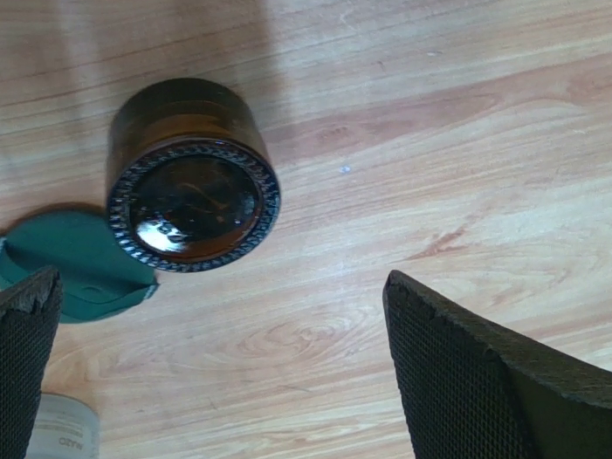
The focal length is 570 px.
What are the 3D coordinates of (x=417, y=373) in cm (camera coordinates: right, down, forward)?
(2.4, 3.1, 12.9)

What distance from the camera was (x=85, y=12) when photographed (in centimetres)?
13.4

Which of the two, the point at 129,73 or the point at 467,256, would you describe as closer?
the point at 129,73

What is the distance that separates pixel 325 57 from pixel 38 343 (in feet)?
0.352

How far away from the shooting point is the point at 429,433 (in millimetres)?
122

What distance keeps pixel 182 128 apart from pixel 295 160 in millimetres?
55

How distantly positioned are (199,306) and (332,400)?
105 mm

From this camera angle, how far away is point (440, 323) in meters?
0.117

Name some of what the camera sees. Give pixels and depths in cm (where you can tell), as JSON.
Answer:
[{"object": "dark green disc", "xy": [72, 271]}, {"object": "dark round jar", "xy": [193, 193], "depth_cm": 14.2}]

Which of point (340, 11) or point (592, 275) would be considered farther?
point (592, 275)

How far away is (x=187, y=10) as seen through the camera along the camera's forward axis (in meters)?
0.141

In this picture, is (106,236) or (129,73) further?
(106,236)

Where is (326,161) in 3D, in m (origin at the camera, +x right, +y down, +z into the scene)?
(0.006, -0.022, 0.187)

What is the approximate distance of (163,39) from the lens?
0.145 meters

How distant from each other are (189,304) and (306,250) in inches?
1.97

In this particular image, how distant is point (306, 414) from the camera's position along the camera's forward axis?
0.964 ft

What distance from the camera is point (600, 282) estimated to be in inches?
10.79

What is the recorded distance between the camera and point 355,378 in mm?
281
